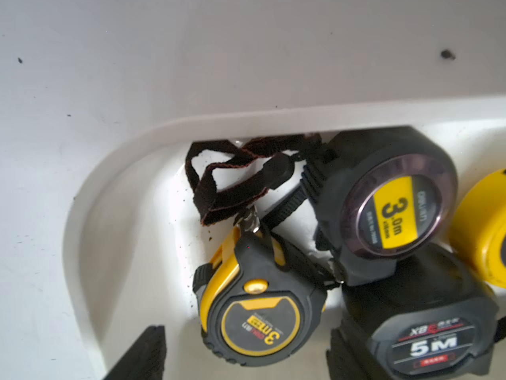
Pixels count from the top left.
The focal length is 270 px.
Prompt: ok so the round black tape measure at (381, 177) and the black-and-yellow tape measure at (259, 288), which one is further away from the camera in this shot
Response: It would be the black-and-yellow tape measure.

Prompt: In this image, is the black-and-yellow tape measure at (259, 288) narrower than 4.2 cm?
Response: Nope.

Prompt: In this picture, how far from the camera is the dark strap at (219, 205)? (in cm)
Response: I'd say 11.9 cm.

